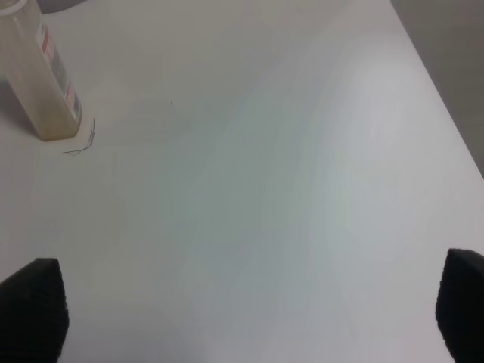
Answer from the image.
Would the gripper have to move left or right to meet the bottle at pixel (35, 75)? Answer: Left
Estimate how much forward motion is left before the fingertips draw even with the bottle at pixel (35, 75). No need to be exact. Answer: 12 inches
